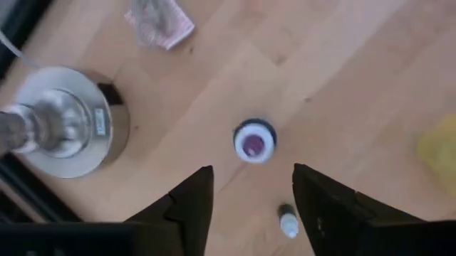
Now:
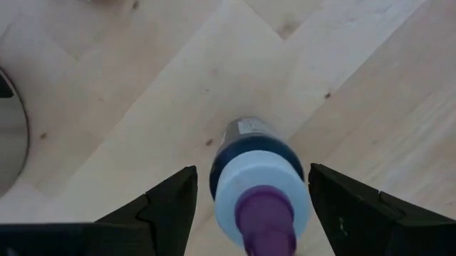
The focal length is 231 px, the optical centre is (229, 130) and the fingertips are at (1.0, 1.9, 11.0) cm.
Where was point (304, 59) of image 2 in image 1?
[291, 78]
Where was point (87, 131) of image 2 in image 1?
[162, 124]
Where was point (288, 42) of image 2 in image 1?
[281, 68]
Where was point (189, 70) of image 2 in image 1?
[222, 87]
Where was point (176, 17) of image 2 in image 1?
[215, 56]
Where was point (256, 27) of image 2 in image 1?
[261, 60]
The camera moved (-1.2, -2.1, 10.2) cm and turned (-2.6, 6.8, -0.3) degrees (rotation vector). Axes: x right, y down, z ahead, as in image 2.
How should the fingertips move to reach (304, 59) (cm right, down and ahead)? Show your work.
In image 1: (291, 78)
Lens distortion: small
Without the rotation = (291, 78) rotated by (2.6, -6.8, 0.3) degrees = (263, 69)
Shift in x = 263 − 304 = -41 px
Pixels from centre = 263 − 229 = 34 px
Depth = (focal length × move right − pixels from centre × move ahead) ÷ shift = (231 × (-1.2) − 34 × 10.2) ÷ (-41) = (-277.2 − 346.8) ÷ (-41) = -624 ÷ (-41) = 15.2 cm
Right of the camera = (x − centre x) × depth ÷ focal length = (304 − 229) × 15.2 ÷ 231 = 4.9 cm
Down from the camera = (y − centre y) × depth ÷ focal length = (59 − 130) × 15.2 ÷ 231 = -4.7 cm
From the fingertips = (right, down, depth) − fingertips = (4.9, -4.7, 15.2) − (1.0, 1.9, 11.0) = (3.9, -6.6, 4.2) cm
Between the fingers? no
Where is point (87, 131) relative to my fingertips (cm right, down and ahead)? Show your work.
In image 1: (162, 124)
Lens distortion: small
Without the rotation = (162, 124) rotated by (2.6, -6.8, 0.3) degrees = (131, 113)
Shift in x = 131 − 87 = 44 px
Pixels from centre = 131 − 229 = -98 px
Depth = (focal length × move right − pixels from centre × move ahead) ÷ shift = (231 × (-1.2) − (-98) × 10.2) ÷ 44 = (-277.2 − (-999.6)) ÷ 44 = 722.4 ÷ 44 = 16.4 cm
Right of the camera = (x − centre x) × depth ÷ focal length = (87 − 229) × 16.4 ÷ 231 = -10.1 cm
Down from the camera = (y − centre y) × depth ÷ focal length = (131 − 130) × 16.4 ÷ 231 = 0.1 cm
From the fingertips = (right, down, depth) − fingertips = (-10.1, 0.1, 16.4) − (1.0, 1.9, 11.0) = (-11.1, -1.8, 5.4) cm
Between the fingers? no
